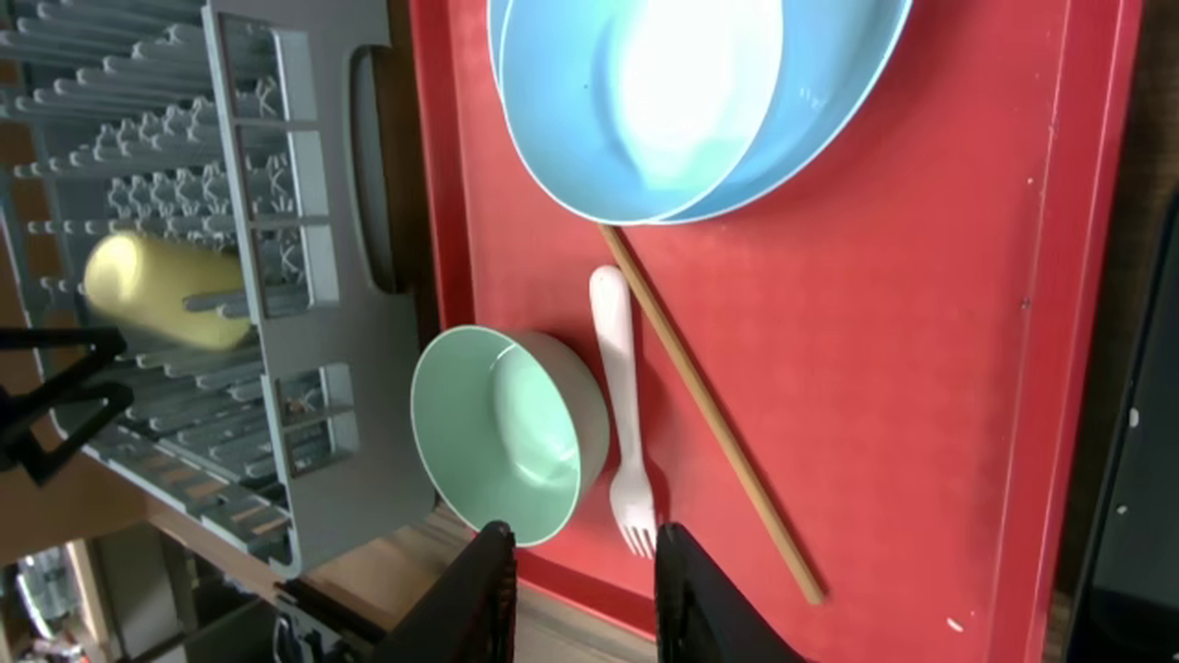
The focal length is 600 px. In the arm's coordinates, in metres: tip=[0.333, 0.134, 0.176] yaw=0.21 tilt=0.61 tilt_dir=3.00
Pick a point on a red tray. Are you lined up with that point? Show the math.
Red tray: at (877, 301)
Where the gripper would land if it went straight down: (833, 332)
Gap right in the image ≈ 0.015 m
Gap up in the image ≈ 0.014 m
Image right, in the arm's axes = (cos(yaw), sin(yaw)) = (cos(0.21), sin(0.21)) = (0.978, 0.208)
Image up, in the arm's axes = (-sin(yaw), cos(yaw)) = (-0.208, 0.978)
Move = gap right × image right + gap up × image up = 0.015 × (0.978, 0.208) + 0.014 × (-0.208, 0.978) = (0.012, 0.017) m
New position = tip + move = (0.333, 0.134) + (0.012, 0.017) = (0.345, 0.151) m
Distance to move = √(0.012² + 0.017²) = 0.021 m
Lined up (within 0.02 m)? 0.021 ≥ 0.02, so no
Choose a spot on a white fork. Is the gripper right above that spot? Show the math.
White fork: at (632, 500)
Where the gripper would land if it went straight down: (833, 332)
Gap right in the image ≈ -0.088 m
Gap up in the image ≈ -0.101 m
Image right, in the arm's axes = (cos(yaw), sin(yaw)) = (cos(0.21), sin(0.21)) = (0.978, 0.208)
Image up, in the arm's axes = (-sin(yaw), cos(yaw)) = (-0.208, 0.978)
Move = gap right × image right + gap up × image up = -0.088 × (0.978, 0.208) + (-0.101) × (-0.208, 0.978) = (-0.065, -0.117) m
New position = tip + move = (0.333, 0.134) + (-0.065, -0.117) = (0.268, 0.017) m
Distance to move = √((-0.065)² + (-0.117)²) = 0.134 m
Lined up (within 0.02 m)? 0.134 ≥ 0.02, so no
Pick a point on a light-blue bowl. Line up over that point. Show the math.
Light-blue bowl: at (840, 35)
Where the gripper would land if it went straight down: (833, 332)
Gap right in the image ≈ -0.005 m
Gap up in the image ≈ 0.110 m
Image right, in the arm's axes = (cos(yaw), sin(yaw)) = (cos(0.21), sin(0.21)) = (0.978, 0.208)
Image up, in the arm's axes = (-sin(yaw), cos(yaw)) = (-0.208, 0.978)
Move = gap right × image right + gap up × image up = -0.005 × (0.978, 0.208) + 0.110 × (-0.208, 0.978) = (-0.028, 0.107) m
New position = tip + move = (0.333, 0.134) + (-0.028, 0.107) = (0.305, 0.241) m
Distance to move = √((-0.028)² + 0.107²) = 0.111 m
Lined up before moving (within 0.02 m)? 0.111 ≥ 0.02, so no
